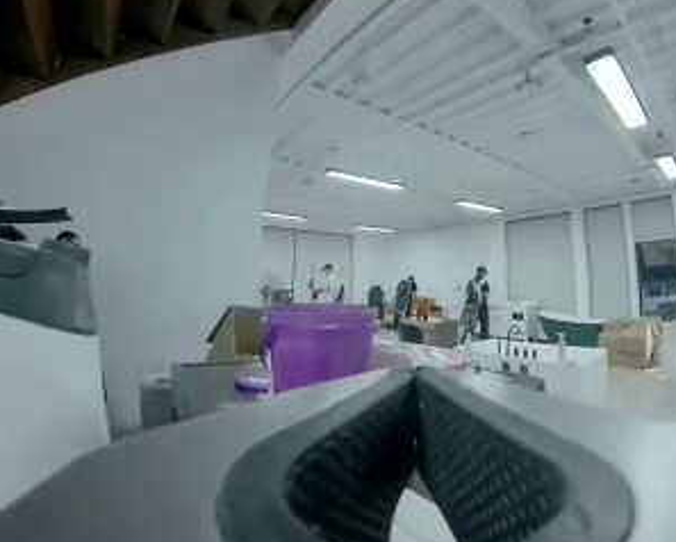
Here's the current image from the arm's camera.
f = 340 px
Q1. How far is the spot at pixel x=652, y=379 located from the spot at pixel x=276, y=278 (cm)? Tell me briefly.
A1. Approximately 538cm.

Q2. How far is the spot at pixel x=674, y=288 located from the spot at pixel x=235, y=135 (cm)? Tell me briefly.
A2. Approximately 615cm.

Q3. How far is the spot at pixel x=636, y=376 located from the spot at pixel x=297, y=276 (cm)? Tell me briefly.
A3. Approximately 493cm.

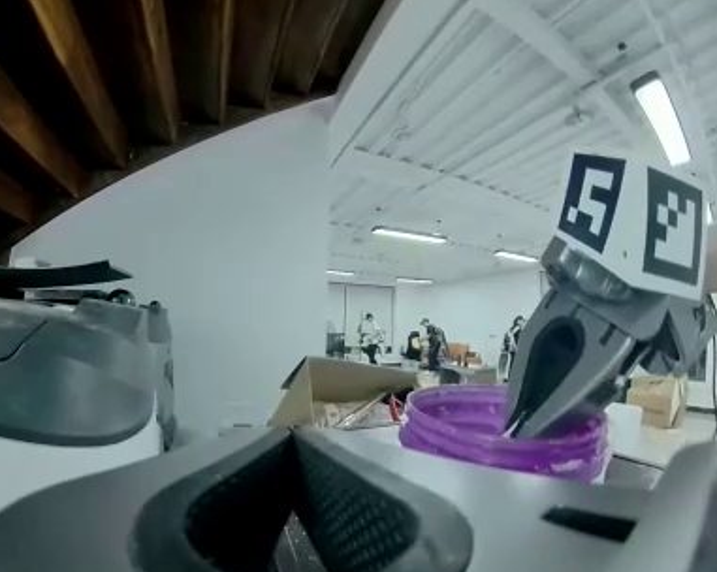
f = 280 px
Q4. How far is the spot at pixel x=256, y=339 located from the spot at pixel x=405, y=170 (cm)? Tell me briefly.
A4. Approximately 219cm.

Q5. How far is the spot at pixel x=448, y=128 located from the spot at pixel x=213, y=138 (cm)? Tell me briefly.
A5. Approximately 182cm.

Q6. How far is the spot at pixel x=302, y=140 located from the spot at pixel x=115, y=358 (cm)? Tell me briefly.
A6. Approximately 168cm.

